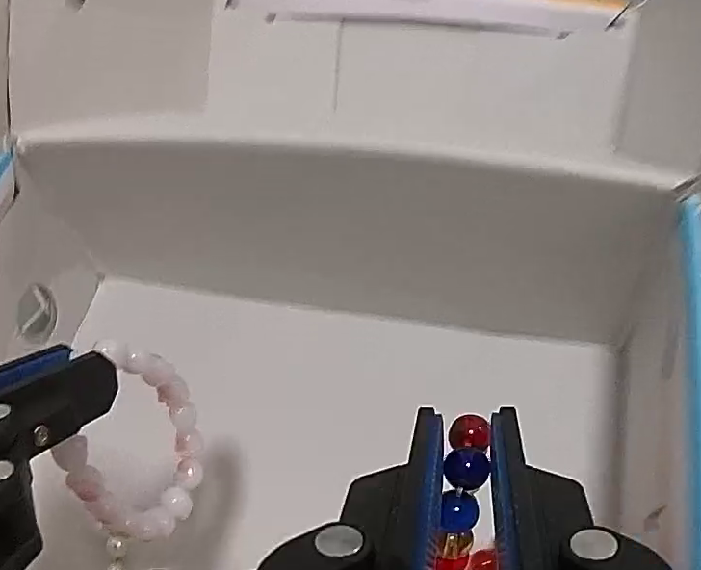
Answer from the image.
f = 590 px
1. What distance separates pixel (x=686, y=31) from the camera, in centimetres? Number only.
23.2
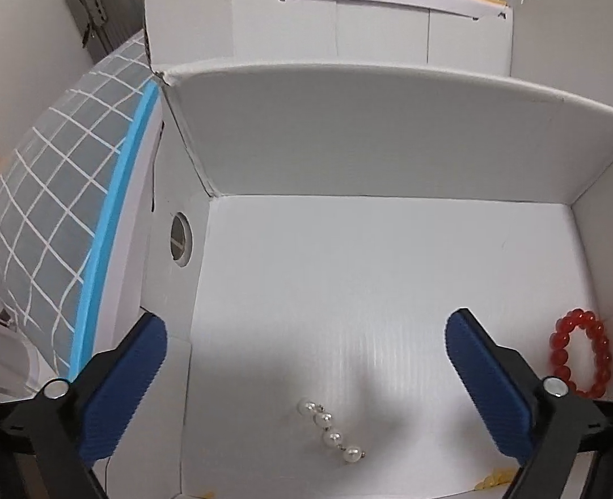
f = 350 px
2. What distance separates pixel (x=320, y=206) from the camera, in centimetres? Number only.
26.0
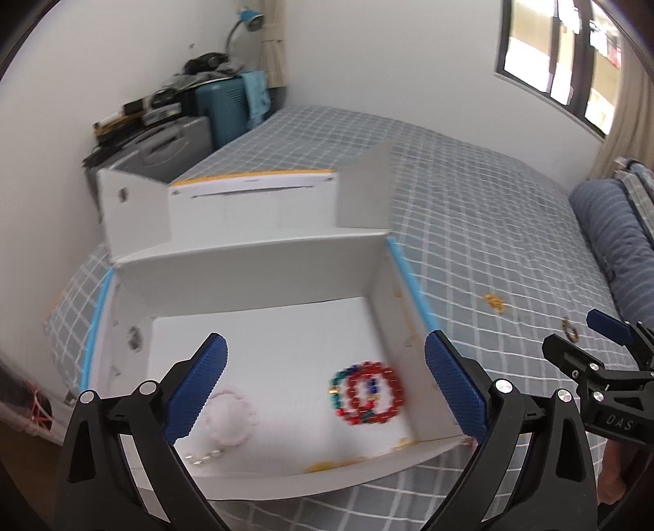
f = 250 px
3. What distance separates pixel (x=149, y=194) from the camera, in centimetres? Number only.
33.1
